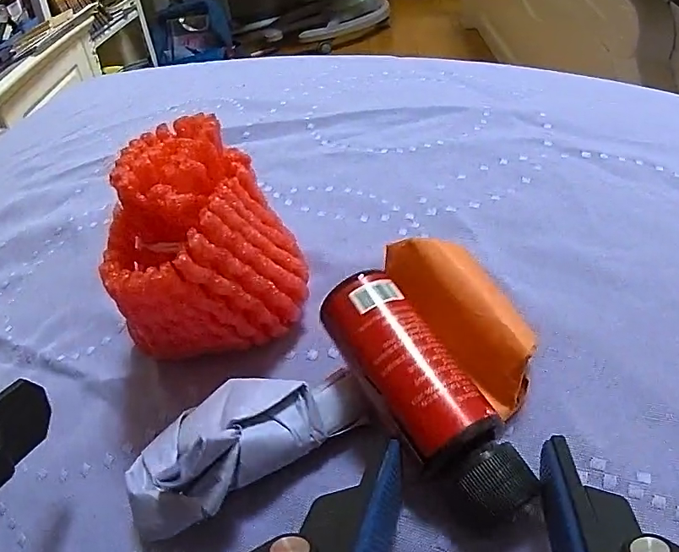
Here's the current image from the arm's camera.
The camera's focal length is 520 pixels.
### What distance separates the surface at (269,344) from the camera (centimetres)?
Roughly 16.9 centimetres.

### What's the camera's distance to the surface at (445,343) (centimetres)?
About 13.2 centimetres from the camera.

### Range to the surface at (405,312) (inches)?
The depth is 5.1 inches.

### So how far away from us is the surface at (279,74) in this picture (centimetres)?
About 34.9 centimetres from the camera.

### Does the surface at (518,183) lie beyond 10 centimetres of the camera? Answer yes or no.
Yes

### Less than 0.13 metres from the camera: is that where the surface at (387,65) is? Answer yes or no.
No

